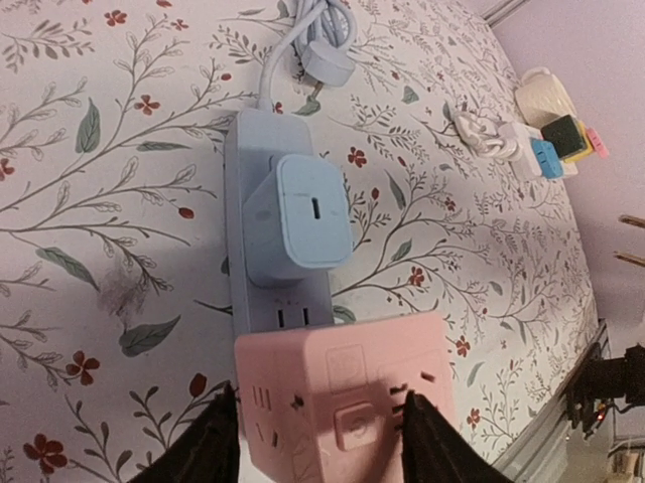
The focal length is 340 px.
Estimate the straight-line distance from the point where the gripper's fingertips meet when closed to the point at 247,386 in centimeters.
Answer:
3.3

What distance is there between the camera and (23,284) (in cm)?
11.2

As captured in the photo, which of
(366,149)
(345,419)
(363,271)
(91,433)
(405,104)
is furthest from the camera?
(405,104)

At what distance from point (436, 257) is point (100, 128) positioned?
0.244m

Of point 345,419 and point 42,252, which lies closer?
point 345,419

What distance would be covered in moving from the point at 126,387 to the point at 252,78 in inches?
7.77

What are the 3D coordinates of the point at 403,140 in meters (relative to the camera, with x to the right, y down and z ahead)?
(0.071, -0.082, 0.279)

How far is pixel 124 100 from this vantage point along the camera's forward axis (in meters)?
0.160

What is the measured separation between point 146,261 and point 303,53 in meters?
0.164

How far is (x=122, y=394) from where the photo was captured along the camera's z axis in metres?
0.124

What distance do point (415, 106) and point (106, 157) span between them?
0.886ft

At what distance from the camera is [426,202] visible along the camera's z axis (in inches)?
10.62

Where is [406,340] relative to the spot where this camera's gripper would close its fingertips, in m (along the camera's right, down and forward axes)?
(0.027, -0.019, 0.010)

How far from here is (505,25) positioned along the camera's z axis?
64.0cm

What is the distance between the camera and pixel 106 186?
145 millimetres

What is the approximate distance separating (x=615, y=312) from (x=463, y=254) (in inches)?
21.22

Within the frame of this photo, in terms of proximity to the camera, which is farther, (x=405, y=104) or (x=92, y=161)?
(x=405, y=104)

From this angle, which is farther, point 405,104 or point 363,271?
point 405,104

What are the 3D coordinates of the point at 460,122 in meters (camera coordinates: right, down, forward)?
(0.145, -0.119, 0.322)

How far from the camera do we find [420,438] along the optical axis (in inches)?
2.96

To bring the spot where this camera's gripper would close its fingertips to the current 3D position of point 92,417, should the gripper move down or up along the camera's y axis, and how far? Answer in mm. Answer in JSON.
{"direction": "down", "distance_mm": 27}

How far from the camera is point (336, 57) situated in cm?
21.0

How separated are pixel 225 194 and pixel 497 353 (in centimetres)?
26.5

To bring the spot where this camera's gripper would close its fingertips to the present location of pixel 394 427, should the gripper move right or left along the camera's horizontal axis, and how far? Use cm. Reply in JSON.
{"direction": "right", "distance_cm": 2.2}

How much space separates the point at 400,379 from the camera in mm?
98

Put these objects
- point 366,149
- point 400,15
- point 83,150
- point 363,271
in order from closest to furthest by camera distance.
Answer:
point 83,150 < point 363,271 < point 366,149 < point 400,15

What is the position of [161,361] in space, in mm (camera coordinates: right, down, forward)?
(-72, 57, 138)
